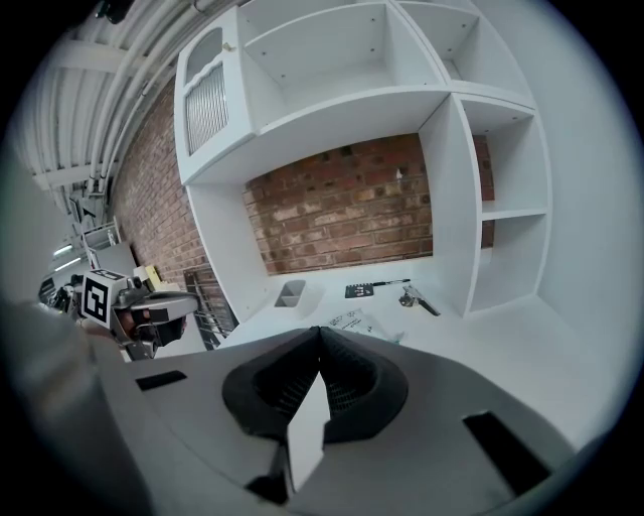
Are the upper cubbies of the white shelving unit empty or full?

They appear empty.

Is pixel <265, 174> or pixel <201, 226> the nearer one?

Of the two, pixel <265, 174> and pixel <201, 226>, the one nearest the camera is pixel <201, 226>.

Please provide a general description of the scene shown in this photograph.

A wide-angle view shows a white desk or counter unit with shelves and cubbies above it, standing in front of a red brick wall. A few small items, including a grey container and a clear packet, lie on the white surface. Dark gripper fingers are in the foreground, and another device bearing a black-and-white square marker is visible at the left.

Need the closer of pixel <347, 180> and pixel <262, 239> to the camera.

Of pixel <347, 180> and pixel <262, 239>, the lower depth value goes to pixel <347, 180>.

Pixel <252, 135> is how far from the camera? Report lengths in mm. Roughly is fine.

The distance between the lens and pixel <252, 135> is 256mm.

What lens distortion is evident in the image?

Strong fisheye distortion, with dark corners.

Tell me how far into the scene the point at <354, 320> sits, measured from the camera. Report lengths in mm. Roughly is fine.

Looking through the camera, the point at <354, 320> is about 412mm away.

